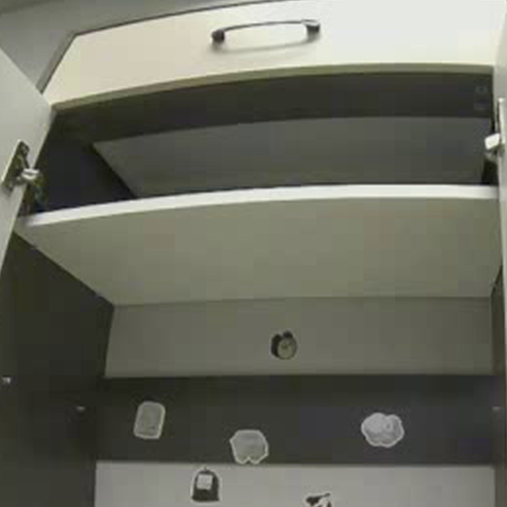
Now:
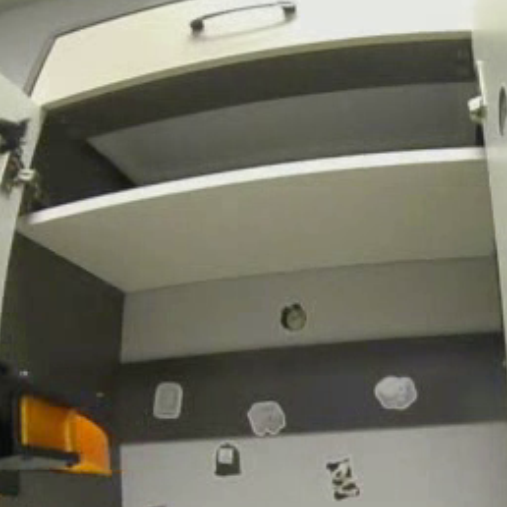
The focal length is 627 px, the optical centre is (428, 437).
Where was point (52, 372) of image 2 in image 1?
[34, 381]
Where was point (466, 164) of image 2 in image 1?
[476, 202]
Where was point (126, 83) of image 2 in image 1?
[140, 90]
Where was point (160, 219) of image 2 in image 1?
[159, 233]
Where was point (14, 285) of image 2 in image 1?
[6, 288]
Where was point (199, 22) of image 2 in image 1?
[221, 33]
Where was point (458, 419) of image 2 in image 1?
[444, 461]
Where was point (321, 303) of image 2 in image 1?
[312, 333]
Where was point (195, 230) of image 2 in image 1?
[195, 248]
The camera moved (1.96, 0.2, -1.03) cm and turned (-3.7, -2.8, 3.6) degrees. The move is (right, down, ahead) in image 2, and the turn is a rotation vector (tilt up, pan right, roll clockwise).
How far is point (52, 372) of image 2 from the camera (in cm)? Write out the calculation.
Same point in image 1: (34, 381)
Lens distortion: too large to triangulate
Depth ~ 61.3 cm
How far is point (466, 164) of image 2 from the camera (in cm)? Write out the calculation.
Same point in image 1: (476, 202)
Lens distortion: too large to triangulate
Depth ~ 53.6 cm
